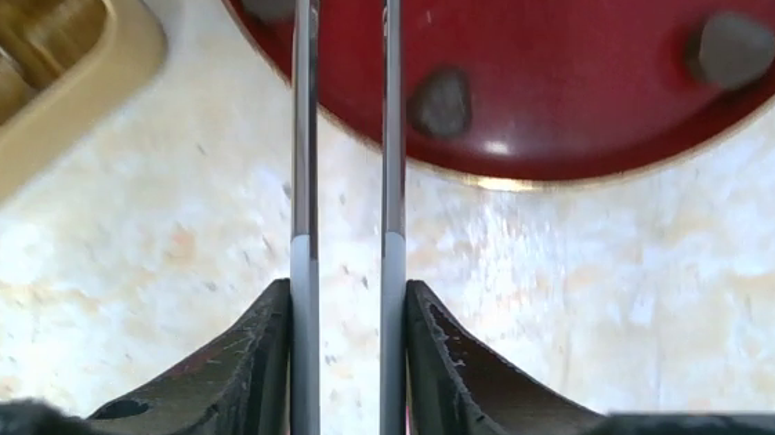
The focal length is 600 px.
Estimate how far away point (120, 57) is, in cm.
22.9
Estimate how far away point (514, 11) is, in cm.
26.9
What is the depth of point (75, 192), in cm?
27.9
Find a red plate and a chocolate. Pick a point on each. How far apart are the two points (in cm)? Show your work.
Red plate: pixel (560, 20), depth: about 26.9 cm
Chocolate: pixel (731, 49), depth: about 25.2 cm
Gap in the image plane: about 7.0 cm
Depth gap = 26.9 - 25.2 = 1.7 cm
Total distance = sqrt(gap in the image plane^2 + depth gap^2) = sqrt(7.0^2 + 1.7^2) = 7.2 cm
